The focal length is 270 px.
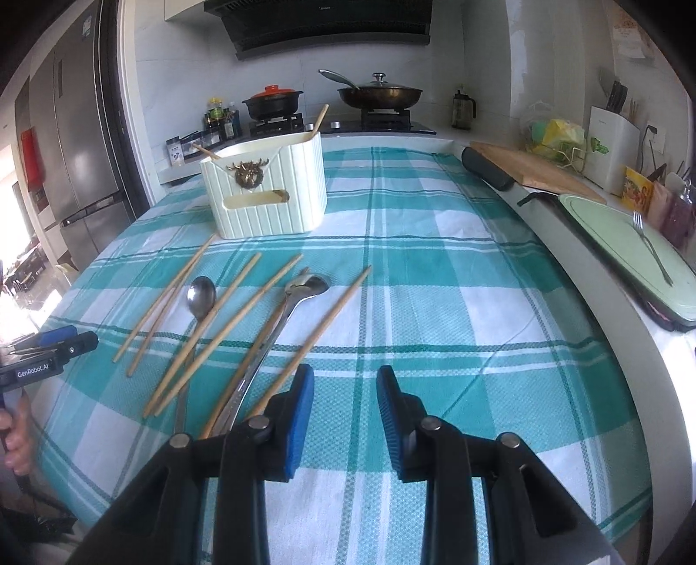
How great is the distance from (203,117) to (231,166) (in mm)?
1096

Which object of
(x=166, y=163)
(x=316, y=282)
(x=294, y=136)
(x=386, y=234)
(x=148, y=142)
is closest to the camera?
(x=316, y=282)

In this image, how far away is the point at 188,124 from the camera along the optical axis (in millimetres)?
838

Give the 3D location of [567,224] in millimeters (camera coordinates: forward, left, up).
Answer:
(227, -270, 92)

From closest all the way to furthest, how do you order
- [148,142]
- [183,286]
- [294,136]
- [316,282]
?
[316,282], [183,286], [294,136], [148,142]

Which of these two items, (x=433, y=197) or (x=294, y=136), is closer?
(x=294, y=136)

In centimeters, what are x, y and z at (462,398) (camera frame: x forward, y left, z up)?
(16.7, -8.4, -6.9)

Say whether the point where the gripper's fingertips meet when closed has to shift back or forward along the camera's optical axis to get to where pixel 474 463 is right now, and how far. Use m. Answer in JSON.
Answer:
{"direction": "back", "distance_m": 0.069}

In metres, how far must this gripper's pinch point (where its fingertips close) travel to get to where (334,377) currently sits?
0.066

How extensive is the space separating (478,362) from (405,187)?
0.376 metres

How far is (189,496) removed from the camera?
44mm

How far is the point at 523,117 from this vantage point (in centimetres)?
54.7

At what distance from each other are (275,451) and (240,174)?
32.1 cm

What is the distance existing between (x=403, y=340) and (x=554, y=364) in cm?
14.0

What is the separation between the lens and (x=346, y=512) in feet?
0.386

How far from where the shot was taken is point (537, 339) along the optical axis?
193mm

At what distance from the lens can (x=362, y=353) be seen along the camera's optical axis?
0.206m

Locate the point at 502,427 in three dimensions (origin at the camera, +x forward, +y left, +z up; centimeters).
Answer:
(14.5, -10.9, -8.7)

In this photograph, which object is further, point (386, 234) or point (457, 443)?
point (386, 234)

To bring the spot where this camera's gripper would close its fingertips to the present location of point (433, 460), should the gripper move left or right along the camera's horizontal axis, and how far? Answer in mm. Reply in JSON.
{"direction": "right", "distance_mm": 24}

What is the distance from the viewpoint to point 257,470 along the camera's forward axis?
0.178 ft

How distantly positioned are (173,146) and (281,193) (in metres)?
0.813

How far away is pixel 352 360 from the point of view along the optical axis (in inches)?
7.92

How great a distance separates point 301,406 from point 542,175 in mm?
506

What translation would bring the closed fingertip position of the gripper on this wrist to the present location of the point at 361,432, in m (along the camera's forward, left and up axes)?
(0.028, -0.010, -0.049)

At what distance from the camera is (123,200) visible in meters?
0.735
